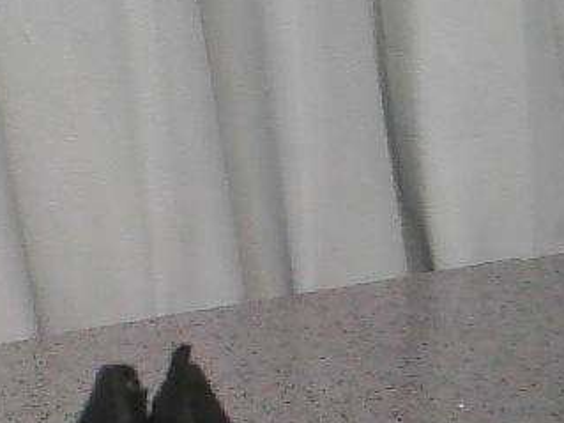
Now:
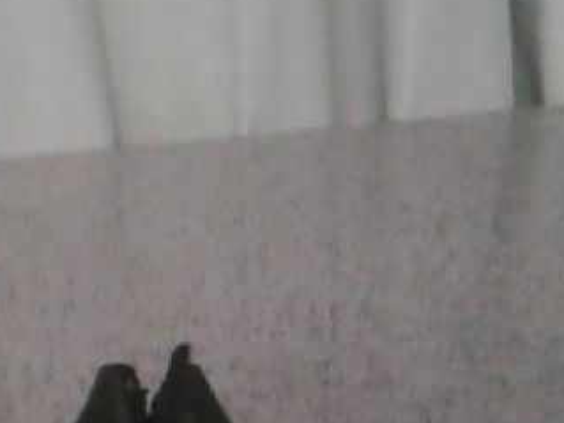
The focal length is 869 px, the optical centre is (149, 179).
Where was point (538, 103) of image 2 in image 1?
[429, 269]
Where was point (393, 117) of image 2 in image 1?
[300, 290]
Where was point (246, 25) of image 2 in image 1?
[157, 215]
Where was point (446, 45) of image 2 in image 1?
[341, 221]
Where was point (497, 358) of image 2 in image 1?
out of view
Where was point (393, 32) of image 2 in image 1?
[292, 213]
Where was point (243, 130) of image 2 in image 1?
[160, 310]
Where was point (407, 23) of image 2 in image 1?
[304, 205]
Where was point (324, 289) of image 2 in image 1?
out of view
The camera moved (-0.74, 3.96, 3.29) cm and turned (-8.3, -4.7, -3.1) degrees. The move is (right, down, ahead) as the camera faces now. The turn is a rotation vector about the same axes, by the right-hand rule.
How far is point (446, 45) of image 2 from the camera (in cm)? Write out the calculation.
In image 1: (341, 221)
Lens distortion: small
Without the rotation = (341, 221) rotated by (8.3, 4.7, 3.1) degrees = (419, 107)
Disparity in y = 107 - 45 = 62 px
Pixels from centre = 107 - 179 = -72 px
Depth = (focal length × move down - pixels from centre × move ahead) / disparity = (869 × 3.96 - (-72) × 3.29) / 62 = (3441.24 - (-236.88)) / 62 = 3678.12 / 62 = 59.3 cm
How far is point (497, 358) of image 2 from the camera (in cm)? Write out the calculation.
In image 1: out of view, so can't triangulate
Depth by eye ≈ 34.2 cm
